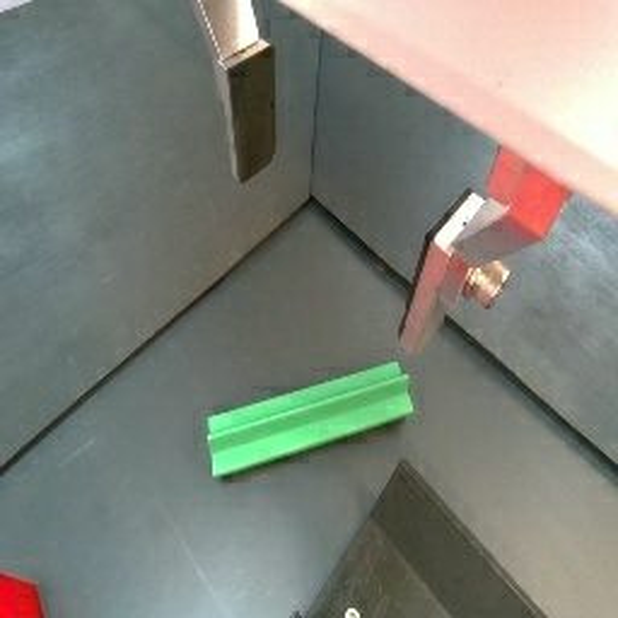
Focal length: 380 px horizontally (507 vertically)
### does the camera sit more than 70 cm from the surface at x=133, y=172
No.

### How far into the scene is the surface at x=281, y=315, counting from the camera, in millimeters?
Approximately 349 mm.

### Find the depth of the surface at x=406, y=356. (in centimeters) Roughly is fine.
Approximately 33 cm.

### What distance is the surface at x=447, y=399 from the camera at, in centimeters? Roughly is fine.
Approximately 31 cm.

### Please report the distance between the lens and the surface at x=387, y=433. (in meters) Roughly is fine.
Approximately 0.30 m.

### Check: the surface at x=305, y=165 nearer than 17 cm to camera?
No.

